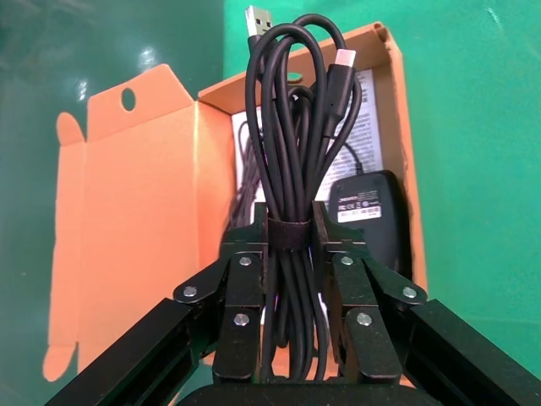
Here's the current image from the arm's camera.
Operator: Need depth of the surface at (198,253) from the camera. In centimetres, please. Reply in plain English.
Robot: 31.5 cm.
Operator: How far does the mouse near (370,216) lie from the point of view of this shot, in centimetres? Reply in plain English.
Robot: I'd say 24.8 cm.
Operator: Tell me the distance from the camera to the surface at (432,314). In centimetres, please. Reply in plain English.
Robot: Roughly 9.8 cm from the viewpoint.
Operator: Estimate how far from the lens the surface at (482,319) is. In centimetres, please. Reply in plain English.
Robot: The camera is 23.1 cm from the surface at (482,319).
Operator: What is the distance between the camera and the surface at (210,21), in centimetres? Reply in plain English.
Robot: Close to 39.0 cm.
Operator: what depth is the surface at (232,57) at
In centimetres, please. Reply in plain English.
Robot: It's about 36.9 cm away.
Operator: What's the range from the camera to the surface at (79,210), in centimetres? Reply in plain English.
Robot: Roughly 41.7 cm from the viewpoint.
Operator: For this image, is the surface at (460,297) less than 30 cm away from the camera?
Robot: yes
